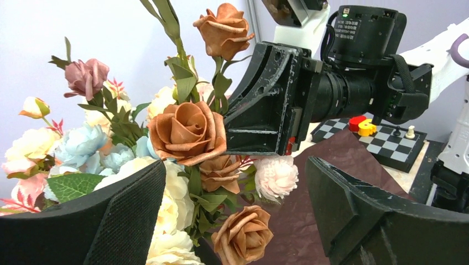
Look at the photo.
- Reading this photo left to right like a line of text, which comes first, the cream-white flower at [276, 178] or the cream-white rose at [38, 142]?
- The cream-white rose.
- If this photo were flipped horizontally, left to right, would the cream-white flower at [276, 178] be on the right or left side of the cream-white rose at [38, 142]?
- Left.
